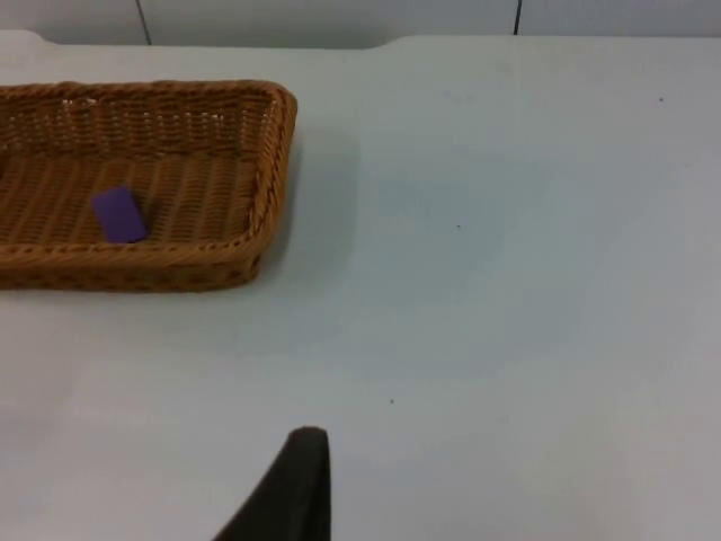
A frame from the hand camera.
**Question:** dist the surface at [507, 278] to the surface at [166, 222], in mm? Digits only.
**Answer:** 268

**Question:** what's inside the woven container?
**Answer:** a small purple block

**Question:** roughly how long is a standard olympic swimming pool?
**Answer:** 50 metres

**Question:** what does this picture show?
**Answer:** it shows a pale surface with a wicker basket holding a purple block, seen from a gripper's camera.

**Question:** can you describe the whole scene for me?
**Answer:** a brown woven basket sits on a pale, mostly bare surface, with a small purple block inside it. a dark gripper finger pokes in from the bottom edge. the rest of the surface is empty apart from a few tiny dark specks.

